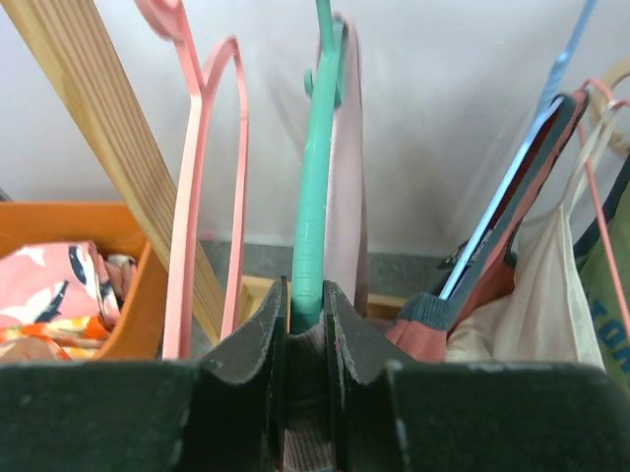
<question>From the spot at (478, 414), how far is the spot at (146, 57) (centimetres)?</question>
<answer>56.5 cm.</answer>
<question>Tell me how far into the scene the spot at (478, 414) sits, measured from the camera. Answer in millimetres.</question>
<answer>32 mm.</answer>
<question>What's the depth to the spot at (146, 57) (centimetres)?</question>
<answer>48.8 cm.</answer>
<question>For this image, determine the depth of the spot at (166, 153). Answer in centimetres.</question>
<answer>61.5 cm.</answer>
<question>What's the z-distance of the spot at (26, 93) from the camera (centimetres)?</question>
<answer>55.6 cm.</answer>
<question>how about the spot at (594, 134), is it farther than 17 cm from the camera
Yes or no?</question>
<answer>Yes.</answer>
